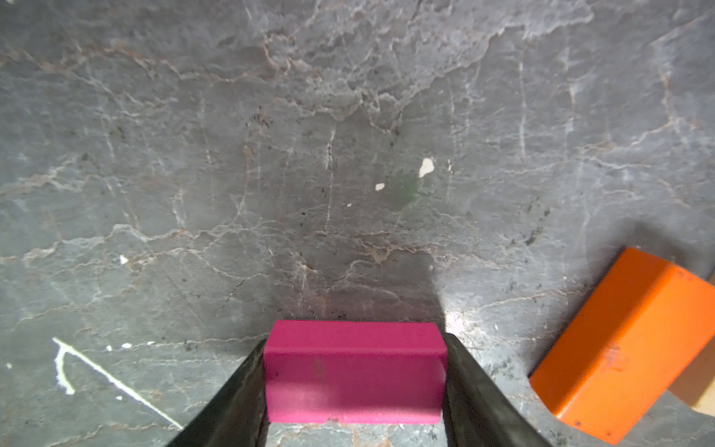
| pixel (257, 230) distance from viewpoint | 3.3 in. |
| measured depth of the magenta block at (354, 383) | 3.1 in. |
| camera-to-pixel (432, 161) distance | 3.1 in. |
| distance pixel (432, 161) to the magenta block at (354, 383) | 2.8 in. |
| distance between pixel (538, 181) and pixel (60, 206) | 6.2 in. |
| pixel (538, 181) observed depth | 3.2 in. |
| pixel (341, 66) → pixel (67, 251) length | 4.3 in. |
